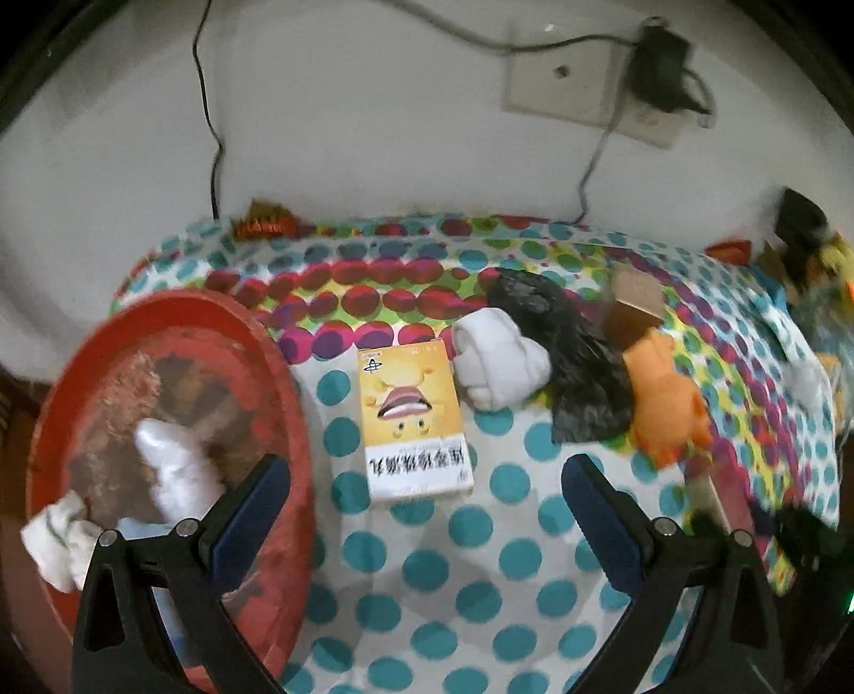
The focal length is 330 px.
(1) Quick one: is the yellow box under 0.8 inches wide? (Y/N)
Solution: N.
(2) Quick one: depth of the yellow box? Give it in inches.
Solution: Around 6.1 inches.
